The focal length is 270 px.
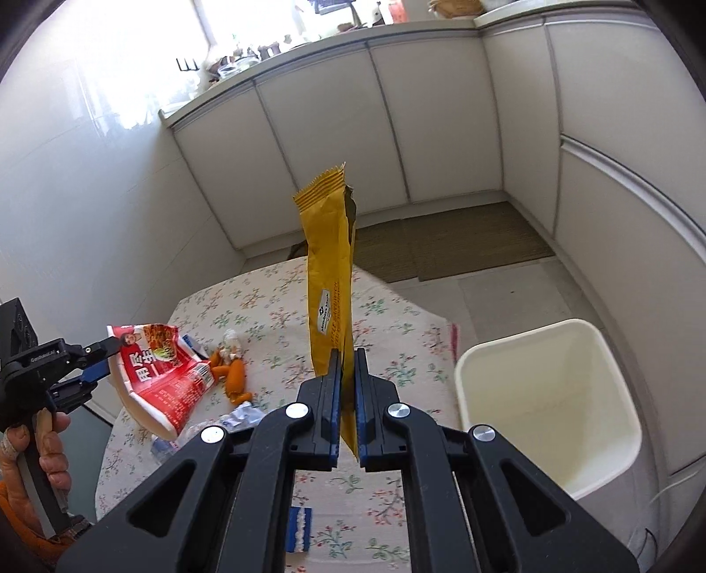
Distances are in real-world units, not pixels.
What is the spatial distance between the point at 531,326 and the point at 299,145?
36.83 inches

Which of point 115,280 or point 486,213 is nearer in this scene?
point 115,280

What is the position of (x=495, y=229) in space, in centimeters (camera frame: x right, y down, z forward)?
(54.4, -22.8, 87.7)

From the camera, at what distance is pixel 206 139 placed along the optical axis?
2.733ft

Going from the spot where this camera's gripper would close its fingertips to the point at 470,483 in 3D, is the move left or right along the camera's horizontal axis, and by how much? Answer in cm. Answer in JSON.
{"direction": "right", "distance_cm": 3.2}

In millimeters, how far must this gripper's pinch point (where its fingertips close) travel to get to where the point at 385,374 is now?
217

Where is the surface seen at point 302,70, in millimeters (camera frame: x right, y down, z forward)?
(-152, -738, 674)

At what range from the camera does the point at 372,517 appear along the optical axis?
20.3 cm

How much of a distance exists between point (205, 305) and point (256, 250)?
0.708 meters

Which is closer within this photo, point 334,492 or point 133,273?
point 334,492

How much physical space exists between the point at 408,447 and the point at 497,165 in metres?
1.114

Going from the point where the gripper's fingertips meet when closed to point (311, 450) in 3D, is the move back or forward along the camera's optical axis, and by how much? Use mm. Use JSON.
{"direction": "back", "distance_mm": 65}

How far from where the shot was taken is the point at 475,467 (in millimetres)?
53

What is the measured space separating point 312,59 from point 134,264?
2.845 feet

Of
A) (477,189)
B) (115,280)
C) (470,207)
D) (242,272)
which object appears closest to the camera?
(115,280)

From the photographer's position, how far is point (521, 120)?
23.04 inches

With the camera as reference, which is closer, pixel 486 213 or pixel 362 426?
pixel 362 426

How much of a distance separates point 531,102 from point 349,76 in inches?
22.69

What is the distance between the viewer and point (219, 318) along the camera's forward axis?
50.8 centimetres

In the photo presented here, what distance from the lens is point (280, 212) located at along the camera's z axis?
41.83 inches

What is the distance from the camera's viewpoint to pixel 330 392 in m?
0.086

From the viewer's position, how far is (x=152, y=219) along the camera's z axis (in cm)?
72.3

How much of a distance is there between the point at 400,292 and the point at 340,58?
802 mm

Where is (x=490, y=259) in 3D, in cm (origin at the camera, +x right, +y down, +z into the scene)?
(45.7, -10.2, 78.3)

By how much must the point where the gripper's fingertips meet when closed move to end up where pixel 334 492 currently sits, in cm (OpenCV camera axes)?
(-1.6, 18.0, 10.6)

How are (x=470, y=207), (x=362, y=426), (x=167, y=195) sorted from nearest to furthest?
(x=362, y=426) < (x=167, y=195) < (x=470, y=207)

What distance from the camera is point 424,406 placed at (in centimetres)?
27.9
